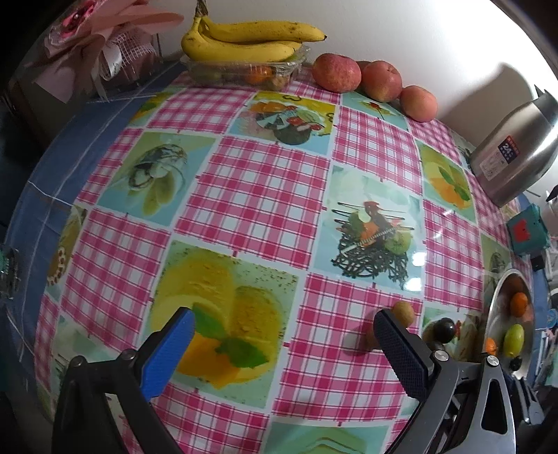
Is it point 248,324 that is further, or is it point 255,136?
point 255,136

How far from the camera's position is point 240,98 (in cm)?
24.0

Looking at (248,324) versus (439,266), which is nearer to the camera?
(248,324)

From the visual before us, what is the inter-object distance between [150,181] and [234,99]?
0.525ft

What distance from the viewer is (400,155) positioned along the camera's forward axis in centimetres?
23.2

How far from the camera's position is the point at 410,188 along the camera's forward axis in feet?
0.712

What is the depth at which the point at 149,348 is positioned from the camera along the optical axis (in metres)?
0.068

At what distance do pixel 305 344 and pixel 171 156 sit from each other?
229 millimetres

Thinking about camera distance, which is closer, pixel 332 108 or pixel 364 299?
pixel 364 299

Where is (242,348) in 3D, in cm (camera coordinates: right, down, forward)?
(-3.1, 7.8, 14.9)

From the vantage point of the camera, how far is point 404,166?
8.90 inches

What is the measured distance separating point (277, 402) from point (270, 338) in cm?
5.5

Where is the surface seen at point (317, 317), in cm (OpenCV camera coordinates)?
(2.8, 5.7, 16.3)

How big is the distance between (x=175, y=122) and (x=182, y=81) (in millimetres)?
137

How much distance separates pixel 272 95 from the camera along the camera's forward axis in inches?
9.80

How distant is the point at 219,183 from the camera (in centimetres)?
19.4

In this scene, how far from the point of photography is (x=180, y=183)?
189mm
